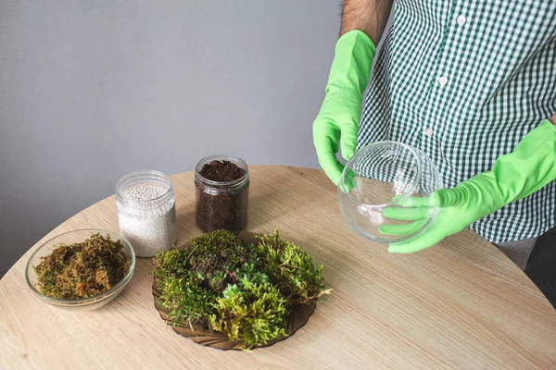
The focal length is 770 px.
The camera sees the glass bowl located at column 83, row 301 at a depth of 0.932 m.
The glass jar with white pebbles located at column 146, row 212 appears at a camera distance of 1.026 m.
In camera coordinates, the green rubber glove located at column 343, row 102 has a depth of 1.136 m.
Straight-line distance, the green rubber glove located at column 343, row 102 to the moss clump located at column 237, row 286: 0.336 m.
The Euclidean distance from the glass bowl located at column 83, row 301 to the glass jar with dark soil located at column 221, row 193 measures 0.240 m.
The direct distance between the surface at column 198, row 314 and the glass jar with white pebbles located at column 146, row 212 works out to 0.166 m.
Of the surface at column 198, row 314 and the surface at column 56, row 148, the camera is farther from the surface at column 56, row 148.
